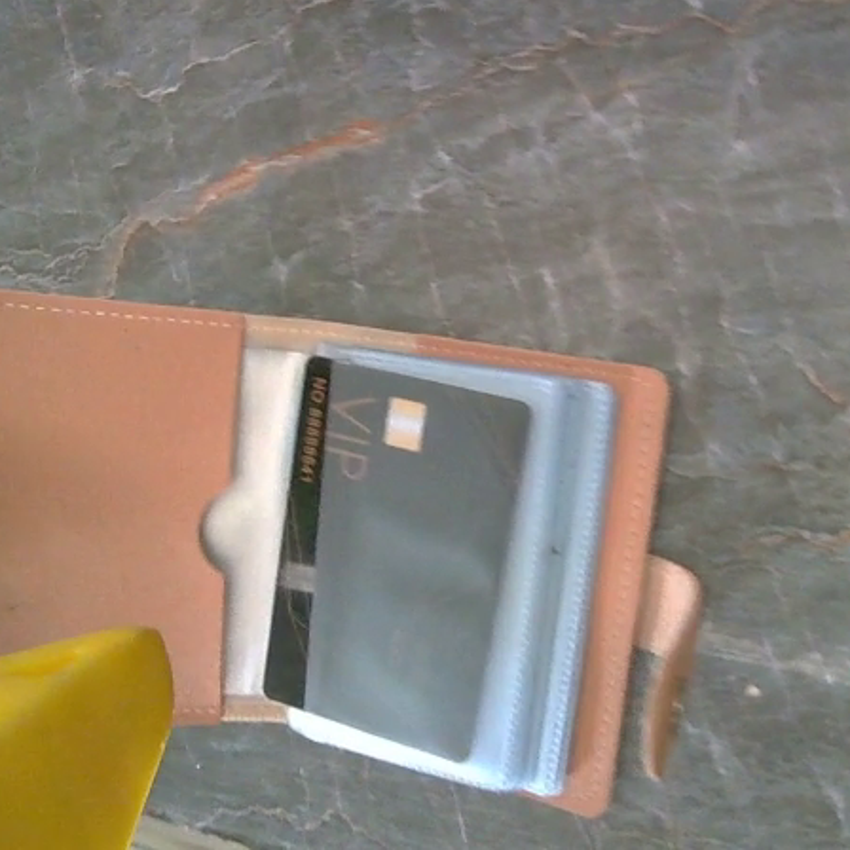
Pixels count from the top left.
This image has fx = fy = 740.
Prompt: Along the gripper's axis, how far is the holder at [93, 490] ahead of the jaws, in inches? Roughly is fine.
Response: Close to 3 inches.

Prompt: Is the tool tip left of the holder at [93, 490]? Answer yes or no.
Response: No.

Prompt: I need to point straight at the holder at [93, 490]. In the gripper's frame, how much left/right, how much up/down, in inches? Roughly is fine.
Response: It's 4 inches left and 1 inch down.

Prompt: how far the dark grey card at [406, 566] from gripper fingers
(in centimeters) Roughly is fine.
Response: That's about 8 centimeters.

